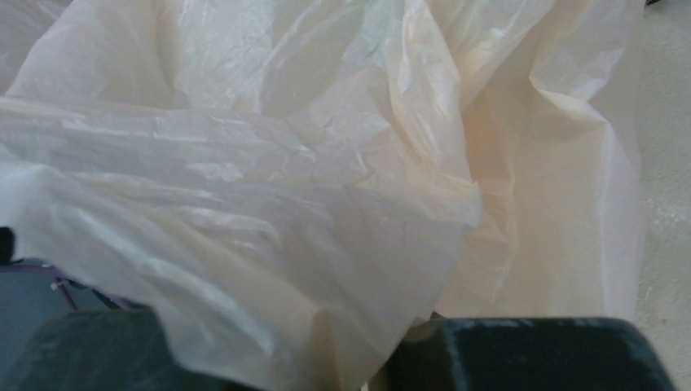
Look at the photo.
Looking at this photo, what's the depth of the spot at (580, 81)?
21.0 cm.
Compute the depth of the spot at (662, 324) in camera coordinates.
22.2 cm.
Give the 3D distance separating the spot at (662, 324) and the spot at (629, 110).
13.7 cm.
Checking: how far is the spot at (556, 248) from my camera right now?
22.2 cm.
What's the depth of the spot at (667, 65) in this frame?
20.9 cm.
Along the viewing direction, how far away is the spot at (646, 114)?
21.5 cm.
